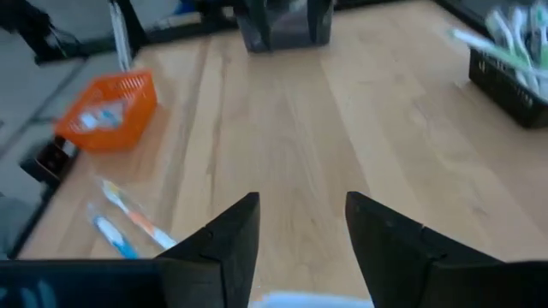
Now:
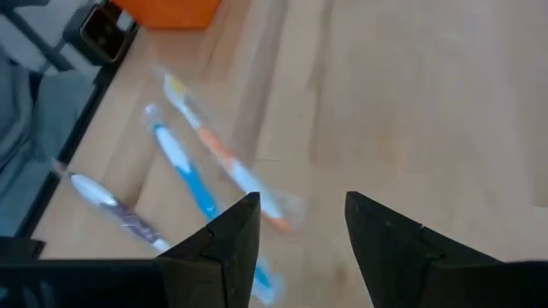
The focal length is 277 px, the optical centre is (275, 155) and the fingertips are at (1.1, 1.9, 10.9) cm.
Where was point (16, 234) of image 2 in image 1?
out of view
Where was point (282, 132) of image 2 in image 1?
[190, 205]
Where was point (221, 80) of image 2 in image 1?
[146, 180]
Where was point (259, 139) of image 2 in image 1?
[175, 213]
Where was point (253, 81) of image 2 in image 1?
[169, 177]
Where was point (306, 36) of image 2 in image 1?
[204, 144]
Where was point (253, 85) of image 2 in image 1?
[170, 179]
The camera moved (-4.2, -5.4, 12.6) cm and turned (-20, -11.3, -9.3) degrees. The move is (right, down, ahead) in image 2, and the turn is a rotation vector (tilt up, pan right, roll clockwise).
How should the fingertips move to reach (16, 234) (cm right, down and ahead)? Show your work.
Match in image 1: out of view, so can't triangulate
Estimated depth ≈ 23.4 cm
Right of the camera ≈ -22.2 cm
Down from the camera ≈ 6.9 cm
Offset = (right, down, depth) − fingertips = (-22.2, 6.9, 23.4) − (1.1, 1.9, 10.9) = (-23.3, 5.0, 12.5) cm
Would closing now pinch that exact spot? no
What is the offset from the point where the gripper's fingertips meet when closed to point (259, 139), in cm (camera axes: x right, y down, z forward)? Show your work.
Match in image 1: (175, 213)
Lens distortion: small
Corrected for the turn = (175, 213) rotated by (20, 11.3, 9.3) degrees = (234, 103)
Shift in y = 103 − 139 = -36 px
Pixels from centre = 103 − 155 = -52 px
Depth = (focal length × move down − pixels from centre × move ahead) ÷ shift = (277 × (-5.4) − (-52) × 12.6) ÷ (-36) = (-1495.8 − (-655.2)) ÷ (-36) = -840.6 ÷ (-36) = 23.4 cm
Right of the camera = (x − centre x) × depth ÷ focal length = (259 − 275) × 23.4 ÷ 277 = -1.4 cm
Down from the camera = (y − centre y) × depth ÷ focal length = (139 − 155) × 23.4 ÷ 277 = -1.4 cm
Offset = (right, down, depth) − fingertips = (-1.4, -1.4, 23.4) − (1.1, 1.9, 10.9) = (-2.5, -3.3, 12.5) cm
Would closing now pinch that exact spot? no
